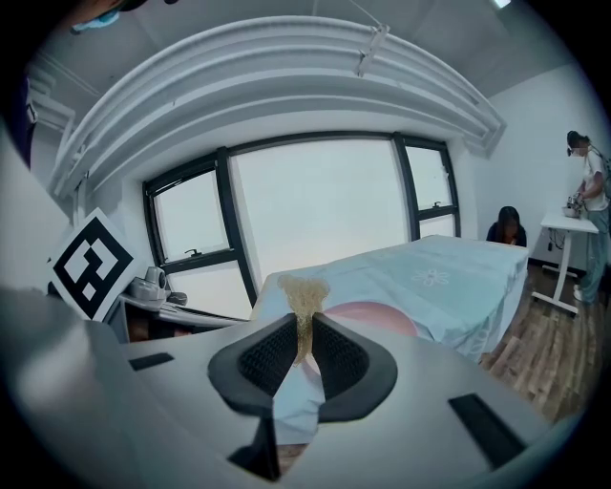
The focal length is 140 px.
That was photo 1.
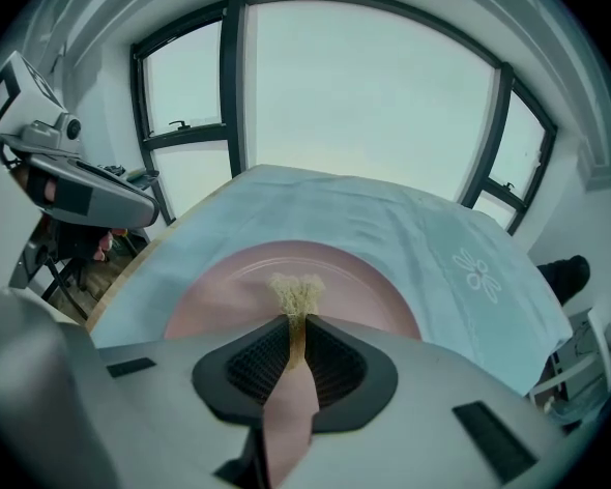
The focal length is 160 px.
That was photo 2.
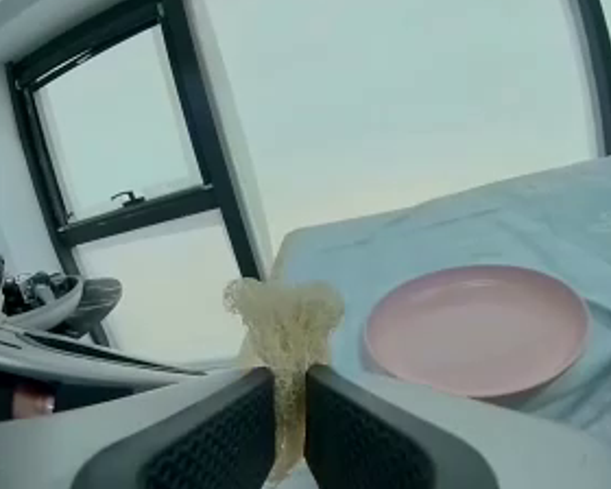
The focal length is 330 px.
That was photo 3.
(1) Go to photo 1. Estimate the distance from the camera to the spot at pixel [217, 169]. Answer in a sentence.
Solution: The camera is 39.5 inches from the spot at pixel [217, 169].
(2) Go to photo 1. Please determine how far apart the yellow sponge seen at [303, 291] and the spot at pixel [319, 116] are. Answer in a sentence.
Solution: My estimate is 48.0 inches.
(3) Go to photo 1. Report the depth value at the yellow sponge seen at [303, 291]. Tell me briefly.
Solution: About 4.4 inches from the camera.
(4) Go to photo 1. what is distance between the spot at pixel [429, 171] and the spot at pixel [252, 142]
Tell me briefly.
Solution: roughly 74.1 inches
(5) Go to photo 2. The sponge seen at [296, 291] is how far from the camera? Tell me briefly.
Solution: Approximately 4.5 inches.
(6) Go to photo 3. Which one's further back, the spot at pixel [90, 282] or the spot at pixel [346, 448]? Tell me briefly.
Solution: the spot at pixel [90, 282]
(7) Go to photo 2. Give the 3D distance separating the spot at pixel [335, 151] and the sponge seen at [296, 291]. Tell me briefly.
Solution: About 38.8 inches apart.
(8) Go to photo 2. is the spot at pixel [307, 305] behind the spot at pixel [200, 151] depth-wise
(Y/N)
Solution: N.
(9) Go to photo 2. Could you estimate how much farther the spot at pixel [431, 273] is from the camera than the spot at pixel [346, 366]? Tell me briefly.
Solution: by 6.7 inches
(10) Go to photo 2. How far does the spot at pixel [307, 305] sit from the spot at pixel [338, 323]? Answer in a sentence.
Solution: I get 1.0 inches.
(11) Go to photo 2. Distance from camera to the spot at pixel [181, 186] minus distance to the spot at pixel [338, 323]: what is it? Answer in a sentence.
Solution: It's 38.6 inches deeper.
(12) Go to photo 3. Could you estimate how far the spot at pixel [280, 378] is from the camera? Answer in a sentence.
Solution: The camera is 4.4 inches from the spot at pixel [280, 378].
